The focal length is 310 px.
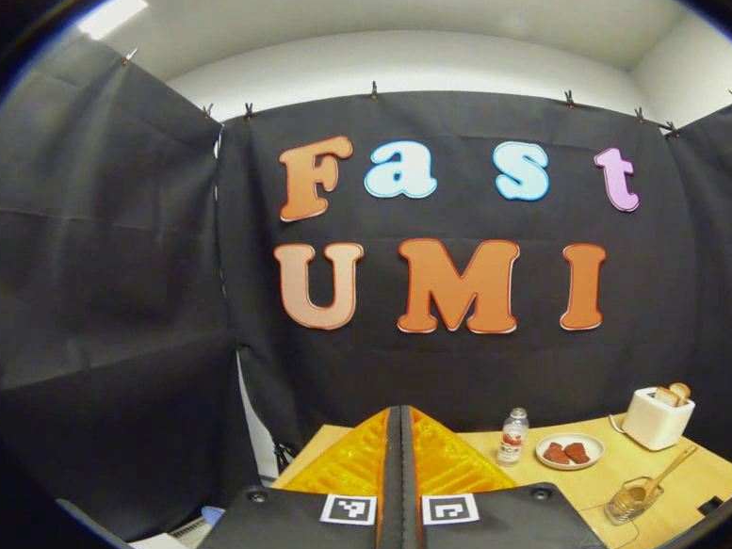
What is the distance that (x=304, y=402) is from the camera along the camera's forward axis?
3.438 feet

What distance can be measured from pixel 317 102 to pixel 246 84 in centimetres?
46.2

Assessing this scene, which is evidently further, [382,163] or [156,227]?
[382,163]

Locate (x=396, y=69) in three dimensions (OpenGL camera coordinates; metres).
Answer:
(0.097, 0.955, -0.961)

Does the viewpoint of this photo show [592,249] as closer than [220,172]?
Yes

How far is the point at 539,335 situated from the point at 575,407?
0.35 m

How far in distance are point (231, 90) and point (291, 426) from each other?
1709 mm

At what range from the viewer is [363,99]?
37.52 inches

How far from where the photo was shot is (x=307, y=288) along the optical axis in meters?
0.97

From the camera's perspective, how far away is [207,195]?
39.36 inches

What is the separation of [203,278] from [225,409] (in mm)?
545

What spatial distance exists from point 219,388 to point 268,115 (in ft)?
3.91

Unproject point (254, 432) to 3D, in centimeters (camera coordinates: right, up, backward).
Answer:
(-48.9, -75.1, -105.4)

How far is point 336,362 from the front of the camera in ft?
3.12

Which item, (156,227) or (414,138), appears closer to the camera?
(156,227)

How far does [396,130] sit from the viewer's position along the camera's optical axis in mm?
929

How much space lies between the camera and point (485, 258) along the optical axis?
833 millimetres

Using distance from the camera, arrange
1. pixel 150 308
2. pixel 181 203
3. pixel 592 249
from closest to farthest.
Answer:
pixel 150 308 < pixel 592 249 < pixel 181 203

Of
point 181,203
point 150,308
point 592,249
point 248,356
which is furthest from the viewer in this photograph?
point 248,356

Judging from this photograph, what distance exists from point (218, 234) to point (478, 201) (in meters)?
0.93

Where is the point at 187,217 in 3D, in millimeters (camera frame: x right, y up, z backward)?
(-615, 221, -885)

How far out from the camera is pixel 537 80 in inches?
34.51

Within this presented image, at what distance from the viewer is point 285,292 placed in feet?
3.27
